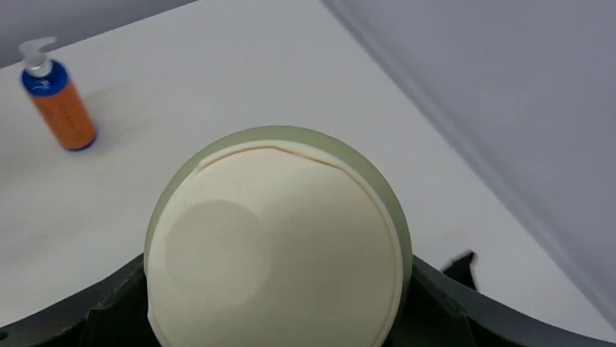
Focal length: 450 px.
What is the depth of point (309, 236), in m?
0.090
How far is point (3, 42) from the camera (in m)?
0.720
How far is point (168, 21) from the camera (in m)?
0.785
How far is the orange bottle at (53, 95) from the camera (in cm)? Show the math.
Physical size: about 5.2 cm
Endpoints: (35, 104), (74, 86)
Size in pixels = sqrt((74 - 35)^2 + (104 - 86)^2) = 43 px
Depth = focal length * physical size / size in pixels = 450 * 5.2 / 43 = 54.4 cm
